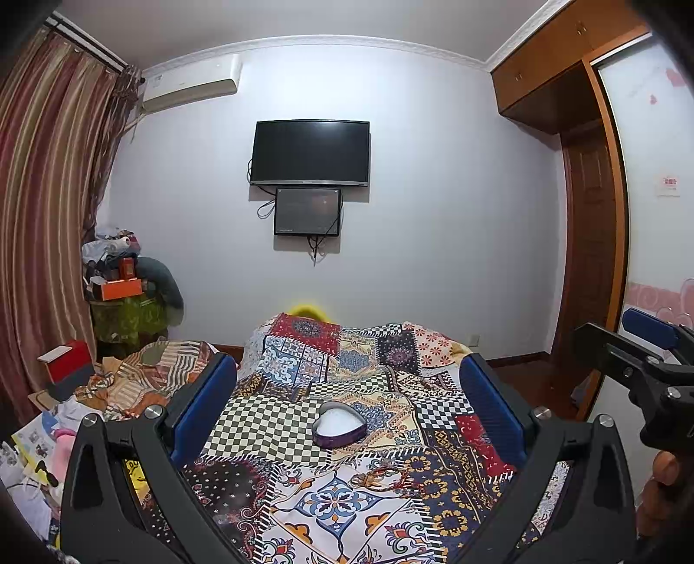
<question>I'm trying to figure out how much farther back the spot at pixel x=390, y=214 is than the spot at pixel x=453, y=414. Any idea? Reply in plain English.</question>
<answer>The spot at pixel x=390, y=214 sits deeper in the scene than the spot at pixel x=453, y=414, by 1.14 meters.</answer>
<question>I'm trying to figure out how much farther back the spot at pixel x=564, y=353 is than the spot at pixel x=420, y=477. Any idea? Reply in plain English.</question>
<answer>The spot at pixel x=564, y=353 sits deeper in the scene than the spot at pixel x=420, y=477, by 1.28 meters.</answer>
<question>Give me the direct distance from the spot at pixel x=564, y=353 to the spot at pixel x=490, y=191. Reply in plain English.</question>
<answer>Going straight from the spot at pixel x=564, y=353 to the spot at pixel x=490, y=191 covers 1.44 meters.</answer>
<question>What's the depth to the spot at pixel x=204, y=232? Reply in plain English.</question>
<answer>From where the picture was taken, the spot at pixel x=204, y=232 is about 1.56 meters away.</answer>
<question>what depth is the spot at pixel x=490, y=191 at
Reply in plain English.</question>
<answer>In this image, the depth of the spot at pixel x=490, y=191 is roughly 1.64 meters.</answer>
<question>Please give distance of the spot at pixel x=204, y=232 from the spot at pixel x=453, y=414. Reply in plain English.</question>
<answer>The distance of the spot at pixel x=204, y=232 from the spot at pixel x=453, y=414 is about 1.69 meters.</answer>
